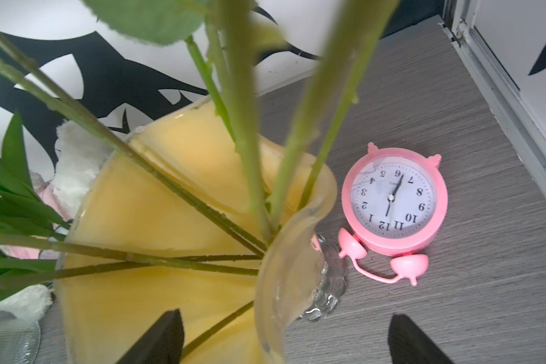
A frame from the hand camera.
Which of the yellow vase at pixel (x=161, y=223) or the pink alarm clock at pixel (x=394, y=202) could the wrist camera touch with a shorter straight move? the yellow vase
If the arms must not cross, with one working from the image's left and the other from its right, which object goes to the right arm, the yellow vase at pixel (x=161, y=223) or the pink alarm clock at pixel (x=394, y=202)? the pink alarm clock
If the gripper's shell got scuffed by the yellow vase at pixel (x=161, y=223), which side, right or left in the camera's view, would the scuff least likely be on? right
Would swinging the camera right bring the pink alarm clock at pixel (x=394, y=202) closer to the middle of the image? yes
